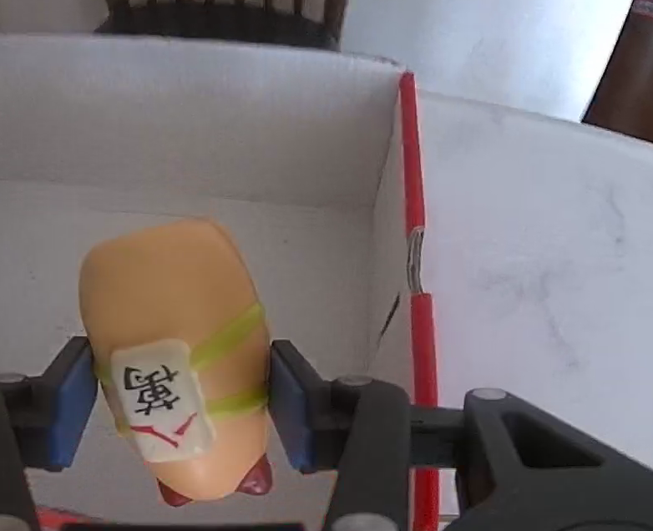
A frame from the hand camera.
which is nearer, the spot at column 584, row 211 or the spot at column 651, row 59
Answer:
The spot at column 584, row 211.
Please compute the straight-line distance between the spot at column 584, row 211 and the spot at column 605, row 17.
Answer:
89.8 cm.
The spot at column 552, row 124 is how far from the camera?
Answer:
44.6 cm.
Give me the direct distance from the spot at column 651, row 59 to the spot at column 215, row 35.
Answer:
174.7 cm.
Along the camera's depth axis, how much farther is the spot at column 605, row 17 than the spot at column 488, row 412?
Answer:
99.0 cm.
